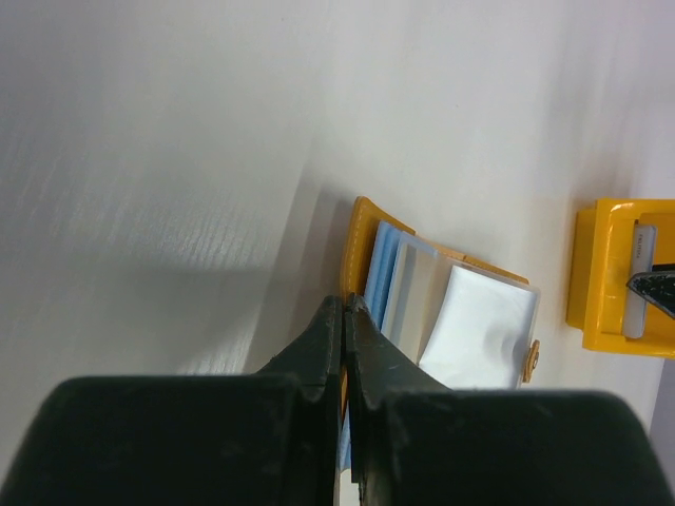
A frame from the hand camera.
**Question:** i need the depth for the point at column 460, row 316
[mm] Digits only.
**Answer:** 222

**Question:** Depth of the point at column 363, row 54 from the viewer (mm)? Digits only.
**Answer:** 178

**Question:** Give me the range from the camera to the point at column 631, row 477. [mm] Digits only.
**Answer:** 27

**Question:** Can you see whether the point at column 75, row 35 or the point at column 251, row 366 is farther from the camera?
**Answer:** point at column 251, row 366

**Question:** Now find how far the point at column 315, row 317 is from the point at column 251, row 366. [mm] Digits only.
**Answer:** 56

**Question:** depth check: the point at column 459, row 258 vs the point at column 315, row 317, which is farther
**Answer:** point at column 459, row 258

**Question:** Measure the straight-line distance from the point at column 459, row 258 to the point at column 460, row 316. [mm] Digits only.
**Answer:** 32

